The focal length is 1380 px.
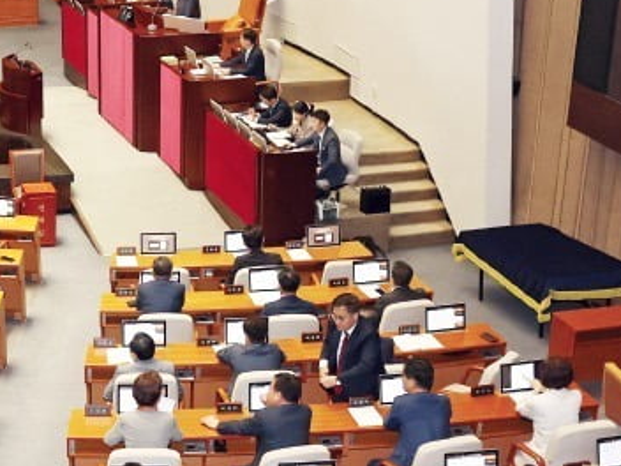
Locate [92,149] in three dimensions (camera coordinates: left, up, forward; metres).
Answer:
(2.75, 1.06, 17.22)

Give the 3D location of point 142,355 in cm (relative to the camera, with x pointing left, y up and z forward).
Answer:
(114, -83, 931)

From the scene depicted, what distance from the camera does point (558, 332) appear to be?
11.6m

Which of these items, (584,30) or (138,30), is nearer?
(584,30)

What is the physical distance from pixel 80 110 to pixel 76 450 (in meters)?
10.5

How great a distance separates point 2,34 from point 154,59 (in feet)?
26.9

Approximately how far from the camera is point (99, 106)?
18.8 metres

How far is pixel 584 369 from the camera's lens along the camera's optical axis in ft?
38.0

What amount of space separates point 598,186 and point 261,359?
4784mm

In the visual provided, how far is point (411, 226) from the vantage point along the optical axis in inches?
587

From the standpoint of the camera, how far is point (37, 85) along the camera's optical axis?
56.1 feet

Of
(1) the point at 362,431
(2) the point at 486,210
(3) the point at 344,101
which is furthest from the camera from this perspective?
(3) the point at 344,101

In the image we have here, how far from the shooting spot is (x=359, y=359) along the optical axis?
973 centimetres

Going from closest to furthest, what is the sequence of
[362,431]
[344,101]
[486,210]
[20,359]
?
[362,431] < [20,359] < [486,210] < [344,101]

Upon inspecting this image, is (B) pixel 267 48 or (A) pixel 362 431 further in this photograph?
(B) pixel 267 48

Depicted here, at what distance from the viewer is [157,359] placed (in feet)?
32.9

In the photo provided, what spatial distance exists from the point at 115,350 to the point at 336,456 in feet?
6.59

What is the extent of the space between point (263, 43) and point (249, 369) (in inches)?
351

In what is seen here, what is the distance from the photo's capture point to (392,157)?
602 inches

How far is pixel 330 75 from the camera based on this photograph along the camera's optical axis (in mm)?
17136

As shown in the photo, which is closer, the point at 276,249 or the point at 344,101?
the point at 276,249

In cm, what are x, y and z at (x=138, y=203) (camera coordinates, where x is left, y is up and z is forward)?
(194, 33, 1548)

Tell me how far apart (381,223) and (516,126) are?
1.70m
